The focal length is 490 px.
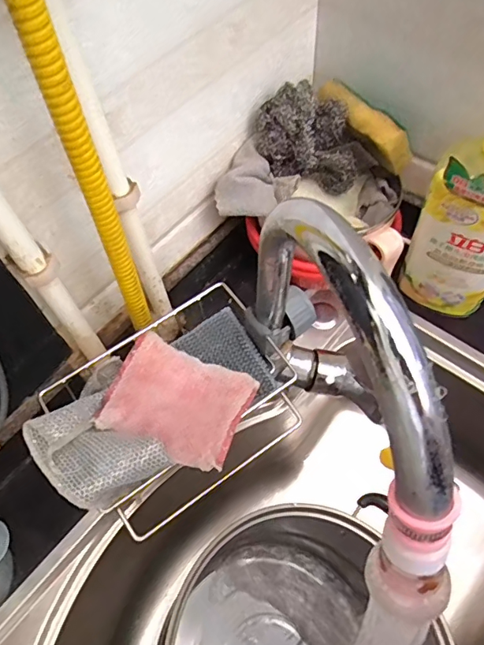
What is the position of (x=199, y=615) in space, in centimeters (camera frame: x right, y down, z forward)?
(-4.7, 32.5, 54.2)

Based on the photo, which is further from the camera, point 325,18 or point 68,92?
point 325,18

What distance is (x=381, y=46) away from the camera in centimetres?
49.6

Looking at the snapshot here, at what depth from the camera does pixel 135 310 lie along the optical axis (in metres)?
0.440

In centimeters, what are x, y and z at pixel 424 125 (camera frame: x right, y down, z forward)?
(19.7, -21.2, 52.8)

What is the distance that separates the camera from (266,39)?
1.555 feet

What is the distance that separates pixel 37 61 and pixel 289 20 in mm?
331

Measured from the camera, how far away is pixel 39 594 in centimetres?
46.5

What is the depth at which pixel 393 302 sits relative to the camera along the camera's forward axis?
7.73 inches

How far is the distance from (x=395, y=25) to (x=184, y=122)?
22.5cm

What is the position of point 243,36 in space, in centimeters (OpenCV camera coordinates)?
(0.2, -26.2, 44.9)

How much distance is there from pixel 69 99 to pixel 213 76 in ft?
0.712

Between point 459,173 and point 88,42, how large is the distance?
30.7 centimetres

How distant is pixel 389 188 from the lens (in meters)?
0.546

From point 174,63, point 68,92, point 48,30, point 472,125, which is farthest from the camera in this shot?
point 472,125

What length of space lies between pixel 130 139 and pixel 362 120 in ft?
0.787

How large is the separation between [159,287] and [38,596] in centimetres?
31.8

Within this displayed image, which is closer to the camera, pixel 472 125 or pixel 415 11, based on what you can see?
pixel 415 11

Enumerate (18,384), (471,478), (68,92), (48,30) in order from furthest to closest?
(471,478), (18,384), (68,92), (48,30)

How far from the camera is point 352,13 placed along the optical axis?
49.2 centimetres

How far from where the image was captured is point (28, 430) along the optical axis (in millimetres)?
344

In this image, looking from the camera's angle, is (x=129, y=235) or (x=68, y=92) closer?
(x=68, y=92)

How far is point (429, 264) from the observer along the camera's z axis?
1.712 ft
